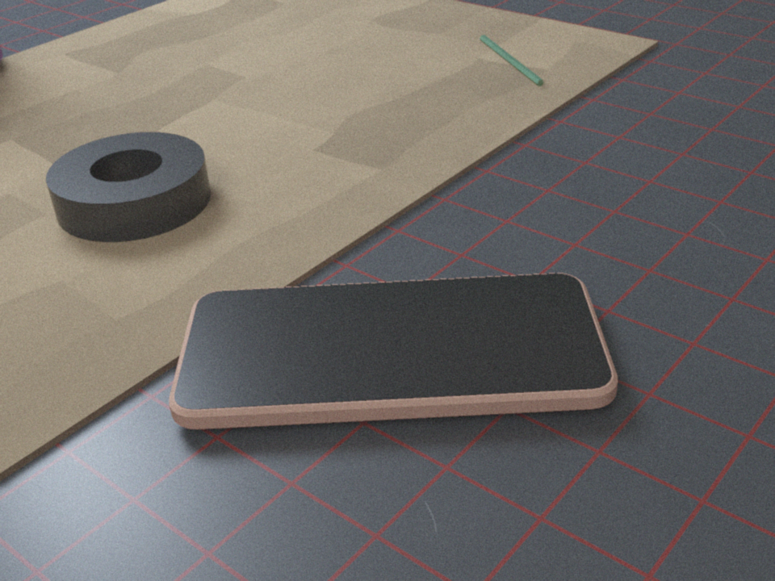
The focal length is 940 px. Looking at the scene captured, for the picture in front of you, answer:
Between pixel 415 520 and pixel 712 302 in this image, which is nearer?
pixel 415 520

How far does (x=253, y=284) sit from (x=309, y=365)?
68 mm

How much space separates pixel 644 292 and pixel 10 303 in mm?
245

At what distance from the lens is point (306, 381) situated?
0.31m

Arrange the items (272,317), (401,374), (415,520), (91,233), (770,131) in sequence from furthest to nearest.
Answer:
(770,131) > (91,233) > (272,317) > (401,374) > (415,520)

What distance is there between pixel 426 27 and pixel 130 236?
0.29 metres

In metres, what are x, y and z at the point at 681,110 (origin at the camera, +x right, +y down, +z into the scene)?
(0.154, -0.094, 0.491)

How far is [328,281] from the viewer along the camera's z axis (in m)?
0.38

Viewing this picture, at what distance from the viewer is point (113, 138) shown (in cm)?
44.3

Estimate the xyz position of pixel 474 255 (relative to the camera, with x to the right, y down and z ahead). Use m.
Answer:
(0.036, -0.014, 0.385)

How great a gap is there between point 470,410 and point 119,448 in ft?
0.37

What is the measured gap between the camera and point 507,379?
0.993ft

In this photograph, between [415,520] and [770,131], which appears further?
[770,131]

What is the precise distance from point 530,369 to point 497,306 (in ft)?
0.12

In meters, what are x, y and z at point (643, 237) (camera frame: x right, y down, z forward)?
(0.106, -0.022, 0.390)

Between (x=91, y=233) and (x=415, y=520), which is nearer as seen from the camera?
(x=415, y=520)

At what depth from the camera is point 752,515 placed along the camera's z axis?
0.873ft

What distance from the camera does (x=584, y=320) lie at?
1.072 feet

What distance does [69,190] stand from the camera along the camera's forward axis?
1.317ft

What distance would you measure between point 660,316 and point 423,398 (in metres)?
0.10

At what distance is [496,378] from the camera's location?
0.996ft

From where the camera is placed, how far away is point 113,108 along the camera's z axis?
0.52 m

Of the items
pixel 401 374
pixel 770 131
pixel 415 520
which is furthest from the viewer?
pixel 770 131
